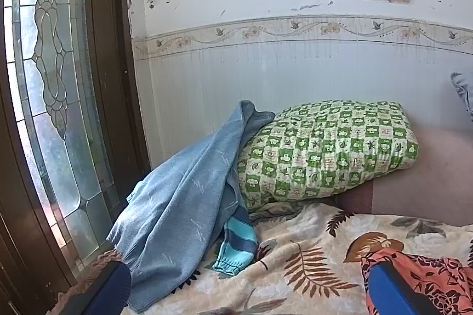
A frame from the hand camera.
Query: How wide does the teal striped cuff near x=235, y=248 measure?
Result: 85 mm
Query: At what distance from the camera does the light blue garment near x=180, y=197 appear?
Result: 660 mm
Query: What depth would a depth sensor at the camera report for the teal striped cuff near x=235, y=248?
Result: 635 mm
